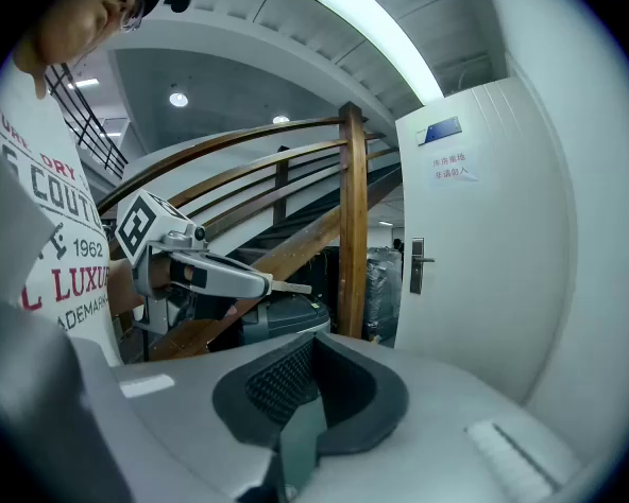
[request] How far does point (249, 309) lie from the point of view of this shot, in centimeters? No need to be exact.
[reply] 89
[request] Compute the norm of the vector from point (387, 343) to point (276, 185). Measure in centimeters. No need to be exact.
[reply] 261
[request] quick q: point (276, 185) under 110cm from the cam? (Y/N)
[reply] N
